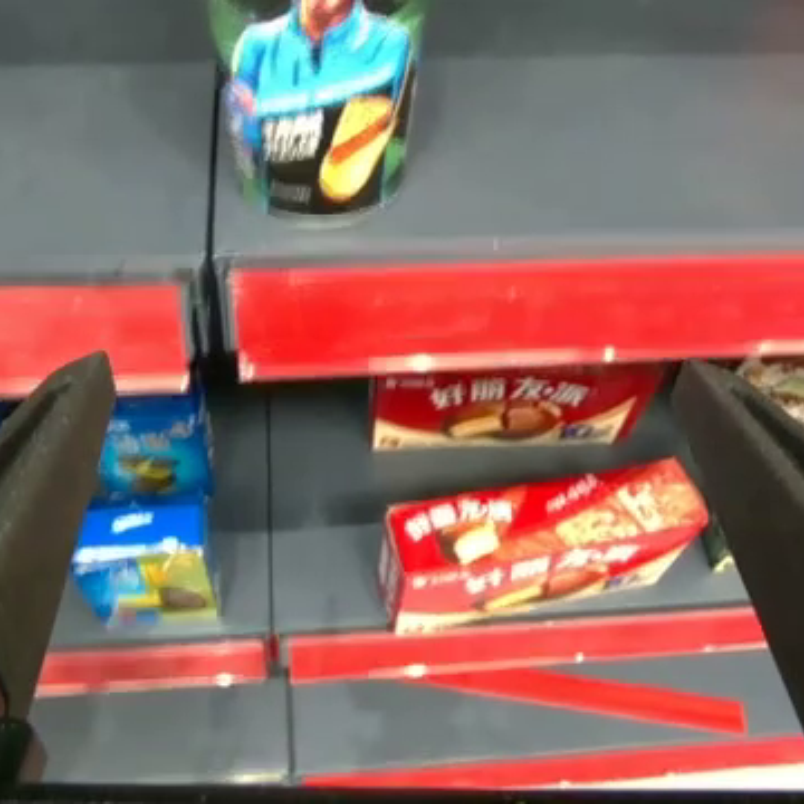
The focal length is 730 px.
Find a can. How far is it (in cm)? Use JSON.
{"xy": [318, 54], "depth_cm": 22.4}
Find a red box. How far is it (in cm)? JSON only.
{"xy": [496, 550], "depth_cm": 50.3}
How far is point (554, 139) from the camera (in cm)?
30.3
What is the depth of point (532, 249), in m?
0.268
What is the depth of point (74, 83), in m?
0.324
